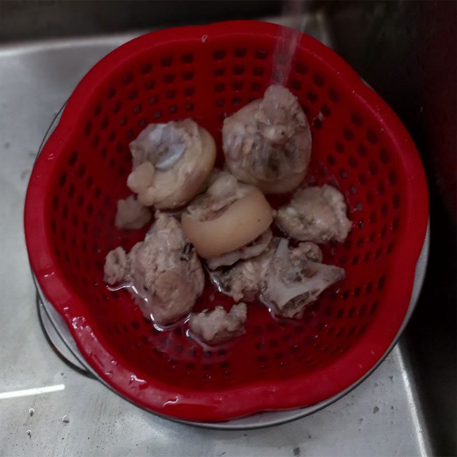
the cooked meat chunk at (280,277) z distance from camera:
0.475 m.
point (136,48) vs point (183,7) closest:
Point (136,48).
point (376,141) range from camera:
0.465 m.
point (376,239) camera depth:
0.471 m.
line length point (136,48) to the cooked meat chunk at (280,277):
0.170 m.
